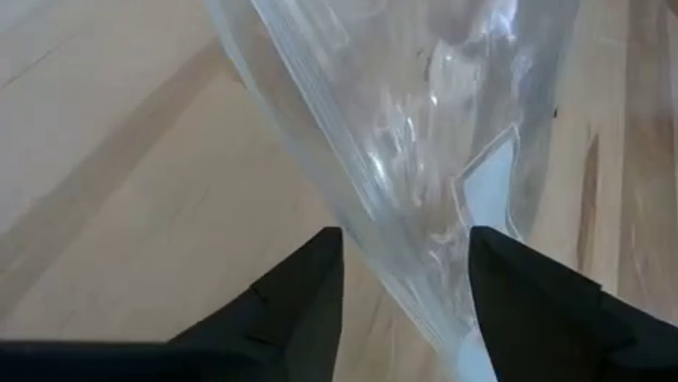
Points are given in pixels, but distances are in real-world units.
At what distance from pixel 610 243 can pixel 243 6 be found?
0.179 m

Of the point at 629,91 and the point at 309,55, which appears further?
the point at 629,91

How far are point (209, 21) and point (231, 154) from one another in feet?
0.144

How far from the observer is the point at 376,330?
13.7cm

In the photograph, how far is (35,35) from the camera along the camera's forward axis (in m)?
0.118

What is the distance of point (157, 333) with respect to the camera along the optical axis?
110 millimetres

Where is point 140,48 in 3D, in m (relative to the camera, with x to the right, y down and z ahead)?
(-0.054, -0.039, 0.131)

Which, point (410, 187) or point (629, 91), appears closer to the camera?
point (410, 187)

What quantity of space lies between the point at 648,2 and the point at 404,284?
33.5 cm

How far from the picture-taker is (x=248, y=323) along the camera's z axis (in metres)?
0.065

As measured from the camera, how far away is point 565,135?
8.73 inches

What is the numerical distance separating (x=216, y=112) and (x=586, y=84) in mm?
204

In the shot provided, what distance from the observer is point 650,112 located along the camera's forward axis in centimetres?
27.6

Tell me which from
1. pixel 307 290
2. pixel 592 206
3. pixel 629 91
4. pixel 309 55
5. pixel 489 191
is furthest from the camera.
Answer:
pixel 629 91

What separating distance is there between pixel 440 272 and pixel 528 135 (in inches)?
3.44

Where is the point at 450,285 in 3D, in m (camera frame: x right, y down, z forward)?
(0.035, 0.030, 0.153)

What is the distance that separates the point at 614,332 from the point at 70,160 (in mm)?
113

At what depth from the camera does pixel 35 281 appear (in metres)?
0.102

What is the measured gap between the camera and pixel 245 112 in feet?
0.461

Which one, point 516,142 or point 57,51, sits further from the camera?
point 516,142

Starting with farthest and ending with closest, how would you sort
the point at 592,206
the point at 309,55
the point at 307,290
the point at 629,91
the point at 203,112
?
1. the point at 629,91
2. the point at 592,206
3. the point at 309,55
4. the point at 203,112
5. the point at 307,290

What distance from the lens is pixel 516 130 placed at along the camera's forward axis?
7.90 inches

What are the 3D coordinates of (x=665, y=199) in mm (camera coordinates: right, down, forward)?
(171, 4, 248)
